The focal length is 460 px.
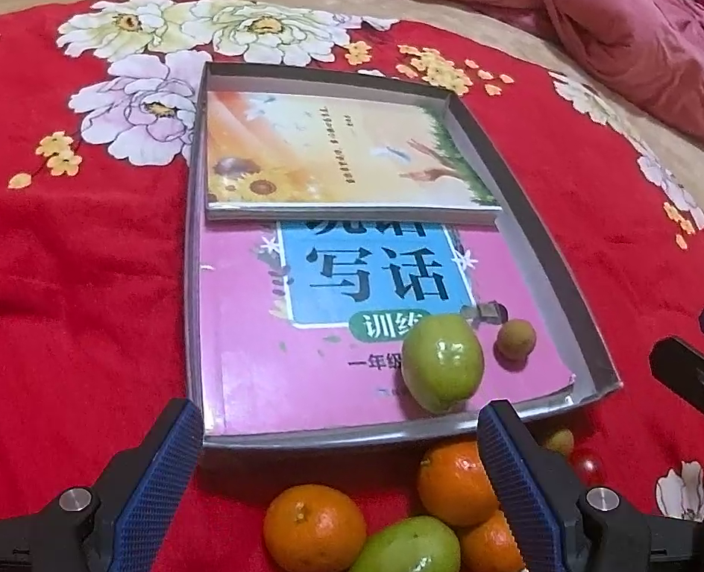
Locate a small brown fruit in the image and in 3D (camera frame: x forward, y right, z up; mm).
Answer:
[516, 339], at (247, 93, -30)

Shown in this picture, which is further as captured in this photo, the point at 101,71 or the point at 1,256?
the point at 101,71

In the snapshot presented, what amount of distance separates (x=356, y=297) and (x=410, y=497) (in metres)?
0.112

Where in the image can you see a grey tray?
[542,252]

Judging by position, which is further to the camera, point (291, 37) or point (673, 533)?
point (291, 37)

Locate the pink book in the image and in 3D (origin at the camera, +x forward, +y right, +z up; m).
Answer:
(272,349), at (0.225, -0.039, -0.031)

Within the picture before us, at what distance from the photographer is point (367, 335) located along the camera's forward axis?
0.244 meters

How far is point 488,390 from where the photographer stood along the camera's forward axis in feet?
0.791

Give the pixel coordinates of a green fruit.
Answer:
(441,364)

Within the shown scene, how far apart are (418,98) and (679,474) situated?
0.373 m

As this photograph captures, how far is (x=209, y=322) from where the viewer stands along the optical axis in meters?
0.225

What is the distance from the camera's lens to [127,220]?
0.244 meters

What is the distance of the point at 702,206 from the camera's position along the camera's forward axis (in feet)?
1.555

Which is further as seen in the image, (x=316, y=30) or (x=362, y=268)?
(x=316, y=30)

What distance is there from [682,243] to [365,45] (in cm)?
39.0

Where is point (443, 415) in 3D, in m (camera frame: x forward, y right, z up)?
(0.222, 0.046, -0.065)

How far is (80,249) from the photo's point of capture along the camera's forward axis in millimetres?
228

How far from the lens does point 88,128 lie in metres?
0.278

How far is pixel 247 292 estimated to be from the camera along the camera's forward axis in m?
0.241

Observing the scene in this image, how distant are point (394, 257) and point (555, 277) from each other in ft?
0.360

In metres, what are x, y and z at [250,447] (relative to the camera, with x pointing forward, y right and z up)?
(0.162, -0.038, -0.061)
